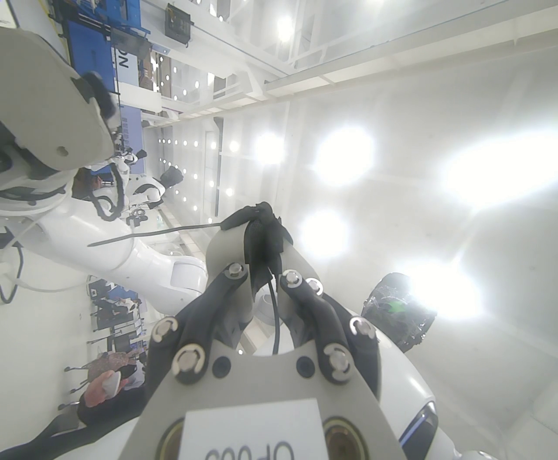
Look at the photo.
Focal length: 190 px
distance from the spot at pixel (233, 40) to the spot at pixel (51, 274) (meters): 5.80
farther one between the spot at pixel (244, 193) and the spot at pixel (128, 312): spot at pixel (244, 193)
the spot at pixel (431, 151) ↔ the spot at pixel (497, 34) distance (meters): 1.49
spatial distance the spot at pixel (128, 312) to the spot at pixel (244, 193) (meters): 4.06
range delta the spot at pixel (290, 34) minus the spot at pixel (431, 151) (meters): 1.22
